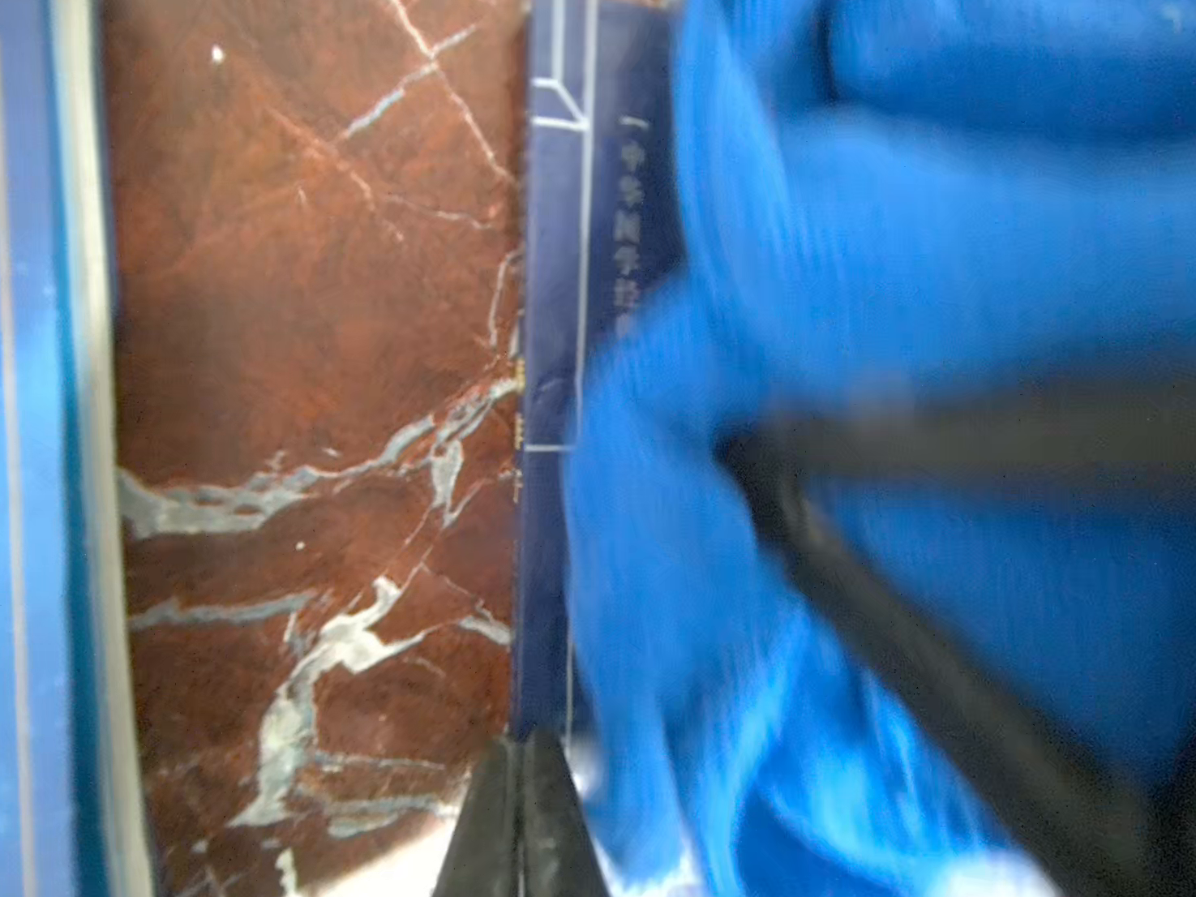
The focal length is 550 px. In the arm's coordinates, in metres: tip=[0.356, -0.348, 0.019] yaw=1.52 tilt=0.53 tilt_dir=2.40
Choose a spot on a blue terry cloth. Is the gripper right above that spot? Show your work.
Blue terry cloth: pixel (1019, 101)
Going straight down, the gripper lands at: (504, 730)
Offset right in the picture ~ 0.056 m
Offset up in the picture ~ 0.095 m
Picture right, in the arm's axes = (cos(yaw), sin(yaw)) = (cos(1.52), sin(1.52)) = (0.051, 0.999)
Picture up, in the arm's axes = (-sin(yaw), cos(yaw)) = (-0.999, 0.051)
Move = offset right * picture right + offset up * picture up = 0.056 * (0.051, 0.999) + 0.095 * (-0.999, 0.051) = (-0.092, 0.061) m
Target = tip + move = (0.356, -0.348) + (-0.092, 0.061) = (0.264, -0.287) m
Length of the move = sqrt((-0.092)**2 + 0.061**2) = 0.110 m
Lined up (within 0.02 m)? 0.110 >= 0.02, so no
